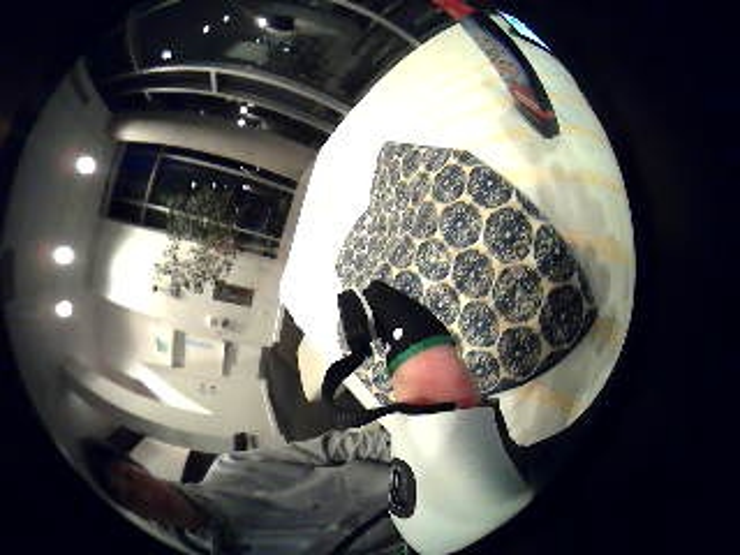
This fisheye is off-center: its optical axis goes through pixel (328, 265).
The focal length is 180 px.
### From this vantage point, how far off is the surface at [382, 169]?
272 millimetres

